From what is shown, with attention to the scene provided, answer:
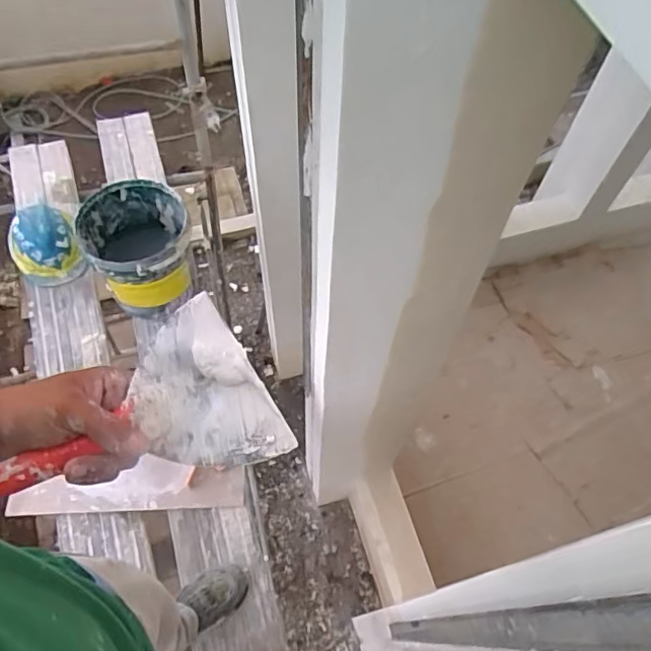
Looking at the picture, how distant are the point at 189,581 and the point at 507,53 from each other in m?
1.310

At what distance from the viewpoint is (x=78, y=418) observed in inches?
15.61

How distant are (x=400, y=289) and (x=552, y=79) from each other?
504mm

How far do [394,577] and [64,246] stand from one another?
2007 mm

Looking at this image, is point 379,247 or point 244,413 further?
point 379,247

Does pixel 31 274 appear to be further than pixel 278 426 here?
Yes

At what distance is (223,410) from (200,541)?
116.5cm

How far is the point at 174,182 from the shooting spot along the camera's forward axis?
2156mm

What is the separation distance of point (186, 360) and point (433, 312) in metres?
0.941

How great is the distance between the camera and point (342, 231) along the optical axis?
3.641ft

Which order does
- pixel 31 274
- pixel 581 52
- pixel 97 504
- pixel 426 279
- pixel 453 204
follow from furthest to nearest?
pixel 31 274, pixel 97 504, pixel 426 279, pixel 453 204, pixel 581 52

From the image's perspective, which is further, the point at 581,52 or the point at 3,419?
the point at 581,52

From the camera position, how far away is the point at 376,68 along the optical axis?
0.728 metres

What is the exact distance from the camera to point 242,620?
135.9 cm

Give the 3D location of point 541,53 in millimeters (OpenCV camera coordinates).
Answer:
(313, -394, 827)

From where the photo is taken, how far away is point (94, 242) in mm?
1670

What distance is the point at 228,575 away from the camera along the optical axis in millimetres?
1353

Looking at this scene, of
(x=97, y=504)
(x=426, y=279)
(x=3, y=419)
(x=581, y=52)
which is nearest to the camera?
(x=3, y=419)

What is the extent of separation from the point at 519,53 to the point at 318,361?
898mm

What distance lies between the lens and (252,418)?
0.428 meters

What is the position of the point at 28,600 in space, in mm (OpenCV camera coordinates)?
(-164, 152, 310)

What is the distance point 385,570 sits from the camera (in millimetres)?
2645

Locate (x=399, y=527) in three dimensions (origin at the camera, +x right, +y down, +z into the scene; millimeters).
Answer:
(336, 926, 2587)
